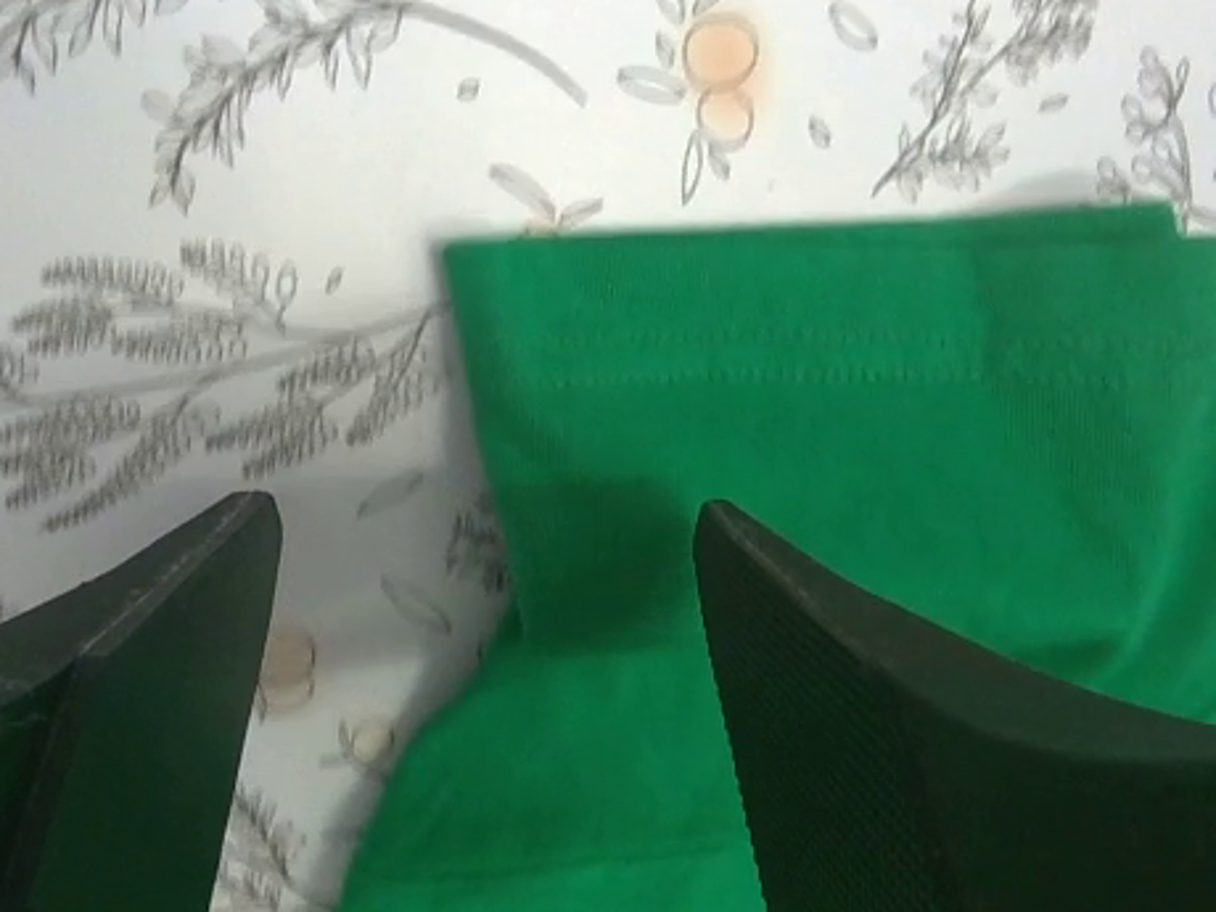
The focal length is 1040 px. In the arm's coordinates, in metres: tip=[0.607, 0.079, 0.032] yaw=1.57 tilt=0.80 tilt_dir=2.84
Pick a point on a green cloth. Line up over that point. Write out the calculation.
Green cloth: pixel (1011, 416)
Where the gripper would land: (455, 499)
Error right in the picture ~ 0.092 m
Error up in the picture ~ 0.012 m
Picture right, in the arm's axes = (cos(yaw), sin(yaw)) = (cos(1.57), sin(1.57)) = (0.001, 1.000)
Picture up, in the arm's axes = (-sin(yaw), cos(yaw)) = (-1.000, 0.001)
Move = error right * picture right + error up * picture up = 0.092 * (0.001, 1.000) + 0.012 * (-1.000, 0.001) = (-0.012, 0.092) m
Goal = tip + move = (0.607, 0.079) + (-0.012, 0.092) = (0.595, 0.171) m
Length of the move = sqrt((-0.012)**2 + 0.092**2) = 0.093 m
Lined up before moving (within 0.02 m)? 0.093 >= 0.02, so no
